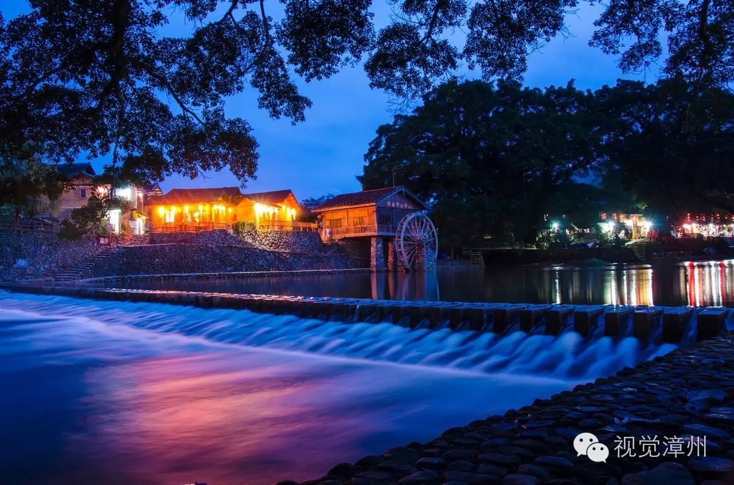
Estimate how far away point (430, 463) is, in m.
2.396
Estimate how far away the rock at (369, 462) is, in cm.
260.9
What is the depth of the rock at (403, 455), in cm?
260.7
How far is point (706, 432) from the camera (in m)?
2.391
